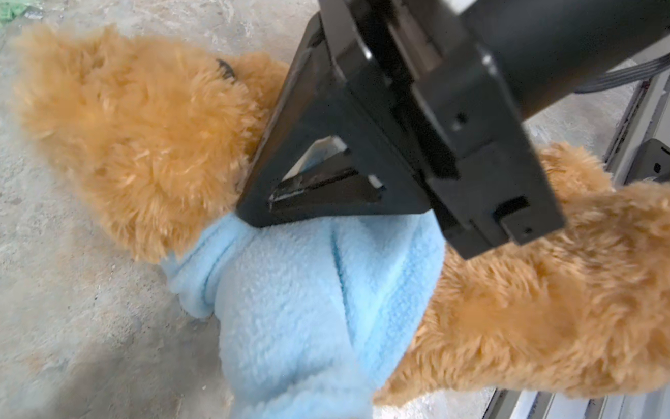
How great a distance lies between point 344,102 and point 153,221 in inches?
3.02

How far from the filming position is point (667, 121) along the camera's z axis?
451 mm

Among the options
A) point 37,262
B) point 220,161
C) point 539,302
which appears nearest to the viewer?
point 220,161

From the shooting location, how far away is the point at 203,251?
115 millimetres

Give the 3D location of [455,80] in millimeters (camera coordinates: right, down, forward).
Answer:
(22, -23, 69)

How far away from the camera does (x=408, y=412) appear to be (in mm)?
211

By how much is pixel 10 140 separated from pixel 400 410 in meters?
0.300

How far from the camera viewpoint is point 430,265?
0.415 feet

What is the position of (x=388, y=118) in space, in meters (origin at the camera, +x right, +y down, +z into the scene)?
(0.013, -0.022, 0.094)

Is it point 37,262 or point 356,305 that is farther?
point 37,262

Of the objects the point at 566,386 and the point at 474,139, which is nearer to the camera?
the point at 474,139

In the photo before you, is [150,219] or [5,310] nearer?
[150,219]

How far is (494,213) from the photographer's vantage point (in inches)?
3.85

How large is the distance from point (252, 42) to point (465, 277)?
0.893ft

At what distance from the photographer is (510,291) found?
145 millimetres

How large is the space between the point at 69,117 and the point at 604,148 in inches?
18.60

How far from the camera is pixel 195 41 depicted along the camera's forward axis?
292 mm

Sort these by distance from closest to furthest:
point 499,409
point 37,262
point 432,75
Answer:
point 432,75 < point 37,262 < point 499,409

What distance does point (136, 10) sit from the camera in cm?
28.8

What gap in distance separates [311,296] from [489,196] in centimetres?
5.2

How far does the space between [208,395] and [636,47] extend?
210 mm

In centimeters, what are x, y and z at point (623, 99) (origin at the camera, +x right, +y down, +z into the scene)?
(33.6, -12.1, 46.2)

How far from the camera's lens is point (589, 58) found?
9.3 cm
